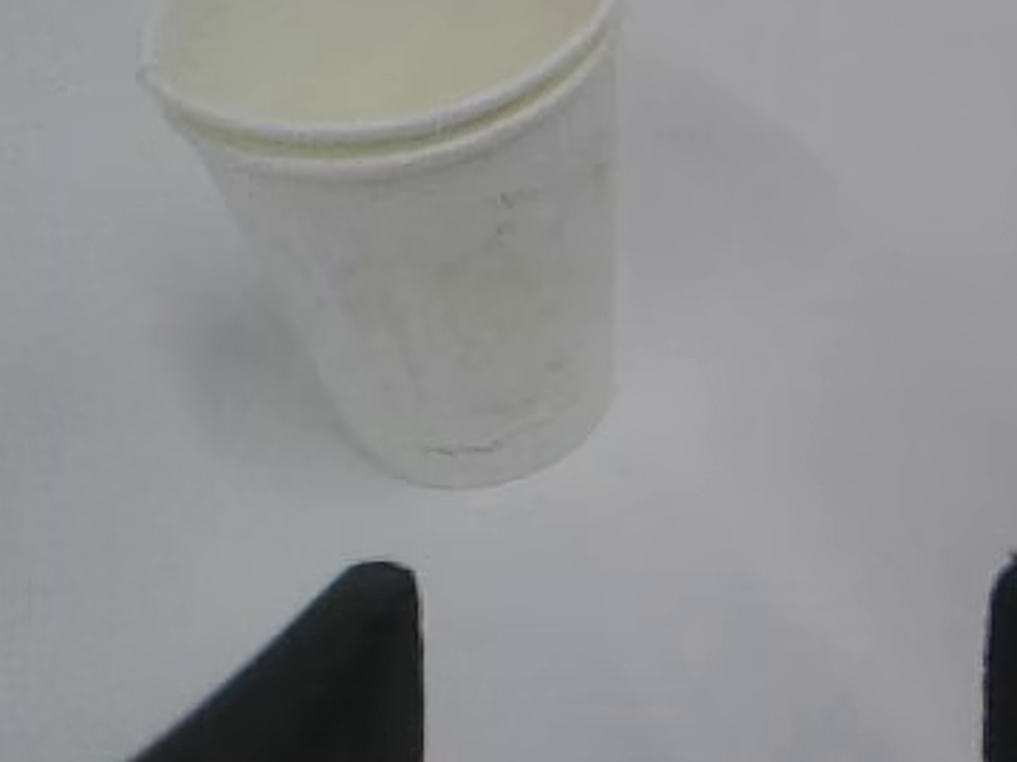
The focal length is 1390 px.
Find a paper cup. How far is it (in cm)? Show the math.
Location: (411, 235)
Edge pixels: (213, 178), (614, 188)
Span in pixels = sqrt((614 - 213)^2 + (188 - 178)^2) = 401 px
Physical span: about 6.4 cm
Distance from the camera = focal length * physical span / span in pixels = 1390 * 6.4 / 401 = 22.2 cm
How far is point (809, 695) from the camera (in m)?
0.220
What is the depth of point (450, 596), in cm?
23.8
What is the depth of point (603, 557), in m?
0.242
